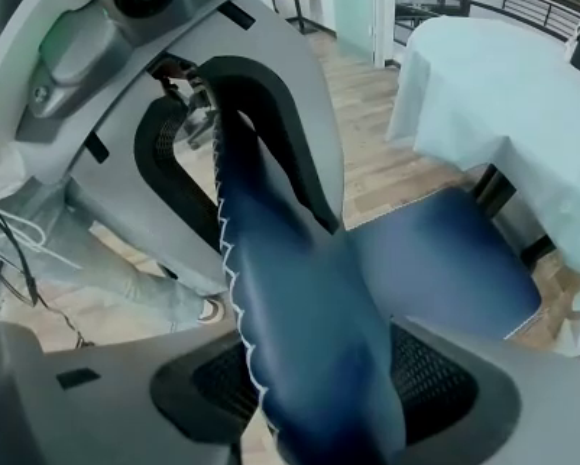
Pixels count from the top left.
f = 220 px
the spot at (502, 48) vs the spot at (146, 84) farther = spot at (502, 48)
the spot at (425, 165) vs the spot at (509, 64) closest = spot at (509, 64)
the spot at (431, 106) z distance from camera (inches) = 9.9
